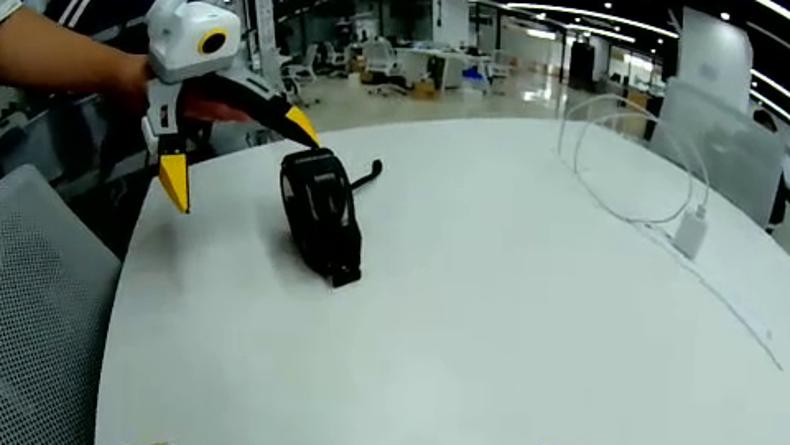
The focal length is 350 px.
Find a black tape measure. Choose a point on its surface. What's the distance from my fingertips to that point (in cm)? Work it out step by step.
Where the fingertips would meet: pixel (366, 436), depth ~ 12.5 cm
Black tape measure: pixel (315, 187), depth ~ 24.8 cm
Forward = object depth - fingertip depth = 24.8 - 12.5 = 12.3 cm
Right of the fingertips ~ -3.4 cm
Down from the fingertips ~ -12.7 cm
Straight-line distance = sqrt(forward**2 + right**2 + down**2) = sqrt(12.3**2 + (-3.4)**2 + (-12.7)**2) = 18.0 cm
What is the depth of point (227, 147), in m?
0.957
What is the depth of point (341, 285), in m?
0.265
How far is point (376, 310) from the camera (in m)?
0.245
